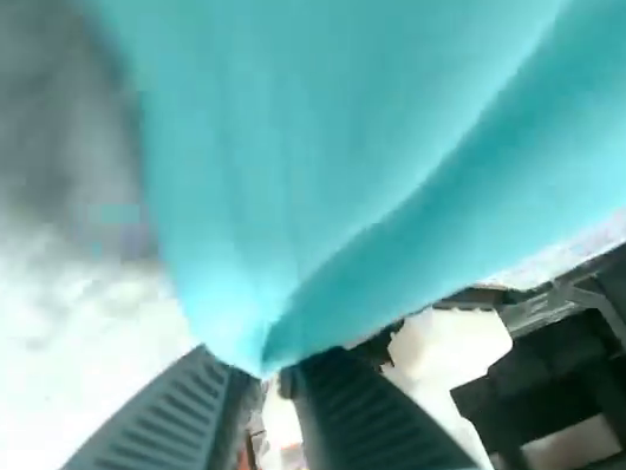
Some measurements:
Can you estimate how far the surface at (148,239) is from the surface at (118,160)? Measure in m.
Close to 0.021 m.
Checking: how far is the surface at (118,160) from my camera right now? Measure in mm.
Its depth is about 79 mm.
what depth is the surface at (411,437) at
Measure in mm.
91 mm.
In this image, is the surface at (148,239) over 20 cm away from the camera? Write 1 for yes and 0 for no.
0
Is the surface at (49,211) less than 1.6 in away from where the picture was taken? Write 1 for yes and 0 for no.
0
